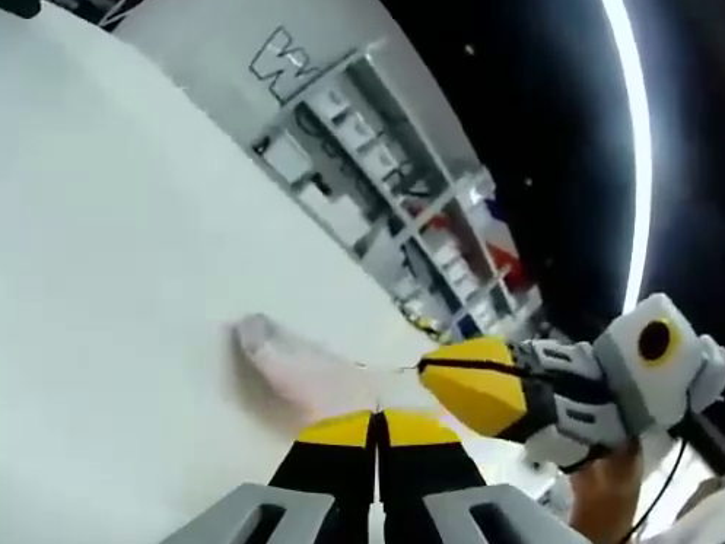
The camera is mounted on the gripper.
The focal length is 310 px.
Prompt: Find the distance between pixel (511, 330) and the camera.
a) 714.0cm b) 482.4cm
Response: b

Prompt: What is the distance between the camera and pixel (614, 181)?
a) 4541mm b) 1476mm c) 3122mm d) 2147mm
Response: d

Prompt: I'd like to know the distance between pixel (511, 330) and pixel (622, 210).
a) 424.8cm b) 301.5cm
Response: b

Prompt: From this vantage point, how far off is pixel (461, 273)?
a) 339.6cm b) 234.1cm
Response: a

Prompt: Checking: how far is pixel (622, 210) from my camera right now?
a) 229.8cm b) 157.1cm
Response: a

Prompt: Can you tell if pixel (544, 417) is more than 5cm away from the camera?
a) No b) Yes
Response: b

